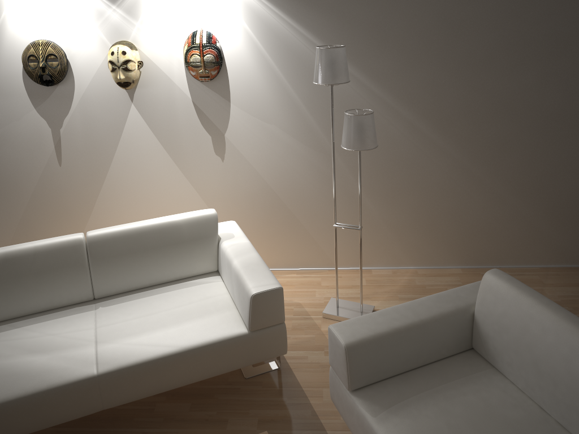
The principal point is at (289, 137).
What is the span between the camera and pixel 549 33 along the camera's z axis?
3119 millimetres

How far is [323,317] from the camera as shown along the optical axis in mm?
3085

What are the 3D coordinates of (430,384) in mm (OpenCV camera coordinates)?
(565, 989, 1983)

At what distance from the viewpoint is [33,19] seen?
3.30 metres

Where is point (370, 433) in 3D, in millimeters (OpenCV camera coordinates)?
(299, 1098, 1840)

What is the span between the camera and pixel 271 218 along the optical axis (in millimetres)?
3570

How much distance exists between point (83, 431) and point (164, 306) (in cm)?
65

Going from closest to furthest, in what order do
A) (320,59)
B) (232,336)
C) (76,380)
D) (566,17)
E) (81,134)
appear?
(76,380) → (232,336) → (320,59) → (566,17) → (81,134)

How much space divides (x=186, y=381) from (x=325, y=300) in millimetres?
1194

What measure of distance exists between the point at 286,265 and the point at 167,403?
1.38 metres

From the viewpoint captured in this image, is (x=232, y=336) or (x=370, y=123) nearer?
(x=232, y=336)

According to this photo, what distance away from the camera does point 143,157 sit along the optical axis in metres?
3.51

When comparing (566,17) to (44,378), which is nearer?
(44,378)

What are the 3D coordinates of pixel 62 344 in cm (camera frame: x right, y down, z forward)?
(-107, 97, 233)

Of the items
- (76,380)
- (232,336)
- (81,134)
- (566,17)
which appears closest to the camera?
(76,380)

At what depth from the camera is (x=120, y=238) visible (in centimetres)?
273

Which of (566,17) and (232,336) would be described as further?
(566,17)

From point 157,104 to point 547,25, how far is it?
2587 mm

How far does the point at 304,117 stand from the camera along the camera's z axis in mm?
3361

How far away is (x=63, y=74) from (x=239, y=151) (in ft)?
4.27

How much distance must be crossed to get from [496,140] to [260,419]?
2.23 m

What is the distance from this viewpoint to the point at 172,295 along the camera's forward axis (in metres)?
2.69

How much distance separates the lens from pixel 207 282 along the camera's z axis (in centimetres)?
281
